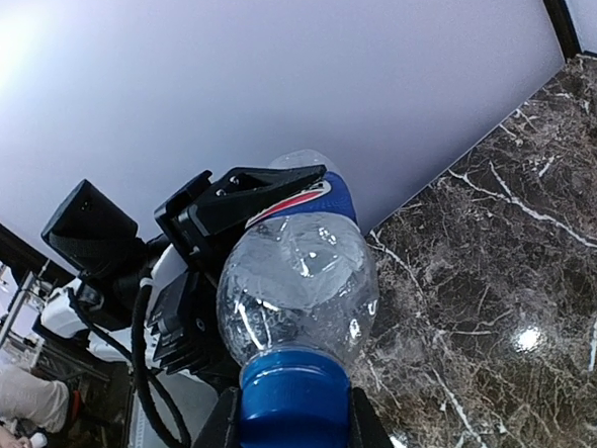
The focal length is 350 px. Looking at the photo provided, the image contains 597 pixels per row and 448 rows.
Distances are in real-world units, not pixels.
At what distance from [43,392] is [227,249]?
264.6 cm

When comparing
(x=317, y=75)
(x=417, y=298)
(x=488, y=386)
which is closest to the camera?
(x=488, y=386)

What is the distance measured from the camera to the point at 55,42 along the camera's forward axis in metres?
0.354

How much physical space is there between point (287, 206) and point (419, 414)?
0.970 feet

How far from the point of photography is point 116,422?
2.209 m

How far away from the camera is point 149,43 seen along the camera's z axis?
0.390 metres

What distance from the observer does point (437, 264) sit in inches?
16.84

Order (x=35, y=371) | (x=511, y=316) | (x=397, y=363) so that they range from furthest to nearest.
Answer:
(x=35, y=371) > (x=397, y=363) > (x=511, y=316)

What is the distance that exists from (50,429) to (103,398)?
0.893 meters

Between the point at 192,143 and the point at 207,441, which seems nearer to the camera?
the point at 207,441

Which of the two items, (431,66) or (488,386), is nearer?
(488,386)

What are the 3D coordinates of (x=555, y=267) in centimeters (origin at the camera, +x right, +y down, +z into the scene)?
(28.2, 4.7, 30.7)

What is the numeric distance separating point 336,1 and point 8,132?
1.745 feet

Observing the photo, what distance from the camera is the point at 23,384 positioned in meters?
1.704

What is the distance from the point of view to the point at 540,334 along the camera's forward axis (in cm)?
28.1

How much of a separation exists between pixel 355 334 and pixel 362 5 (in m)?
0.451

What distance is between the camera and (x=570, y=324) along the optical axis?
26.2 centimetres

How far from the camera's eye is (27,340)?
2.232m

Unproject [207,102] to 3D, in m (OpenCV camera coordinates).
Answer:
(-0.125, -0.169, 0.451)

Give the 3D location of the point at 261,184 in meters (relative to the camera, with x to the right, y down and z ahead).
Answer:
(-0.023, -0.024, 0.214)

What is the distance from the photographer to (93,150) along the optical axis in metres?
0.453

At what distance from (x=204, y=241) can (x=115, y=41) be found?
1.197 feet

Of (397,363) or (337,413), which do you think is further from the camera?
(397,363)
